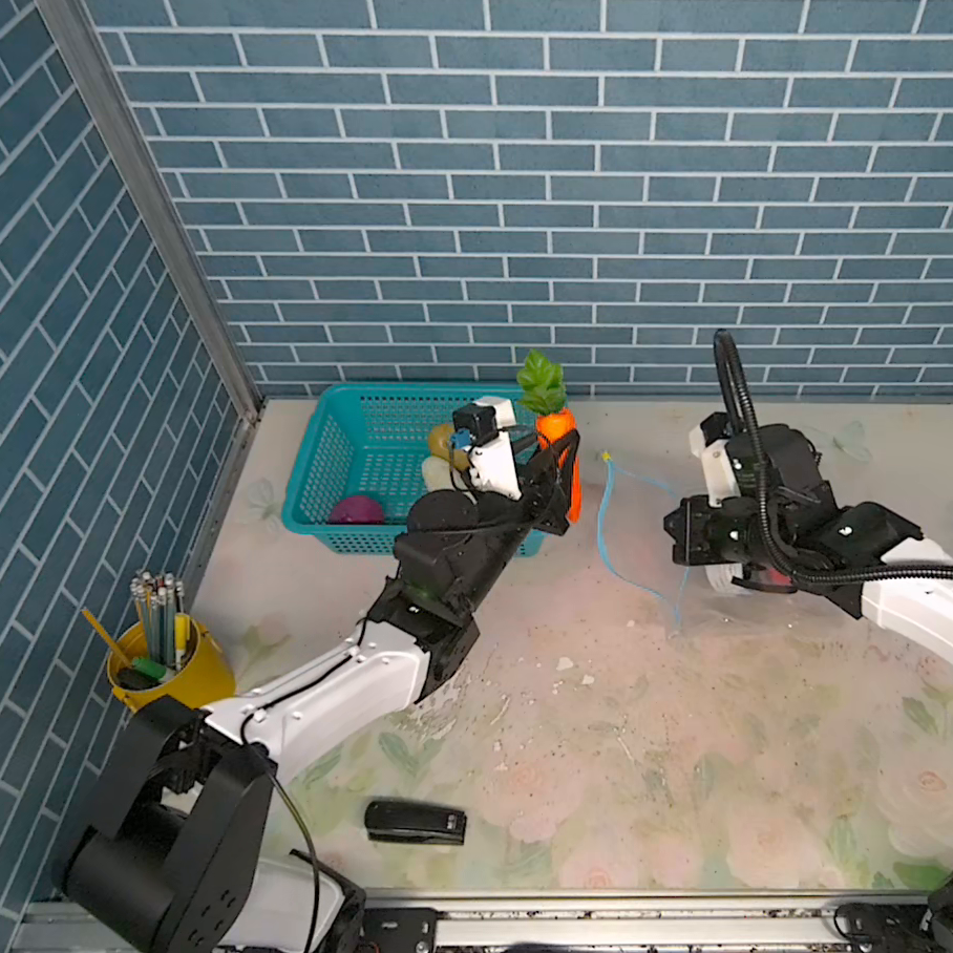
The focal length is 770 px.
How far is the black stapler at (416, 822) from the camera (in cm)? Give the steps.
Actual size ≈ 11.1 cm
Endpoints: (361, 822), (470, 822)
Size in pixels = 470 - 361 = 109 px
Distance = focal length * actual size / size in pixels = 770 * 11.1 / 109 = 78.4 cm
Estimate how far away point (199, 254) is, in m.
1.06
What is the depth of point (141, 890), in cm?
42.9
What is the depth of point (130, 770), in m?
0.45
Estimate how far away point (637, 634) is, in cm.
97.6
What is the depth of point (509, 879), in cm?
79.7
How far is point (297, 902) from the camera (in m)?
0.59
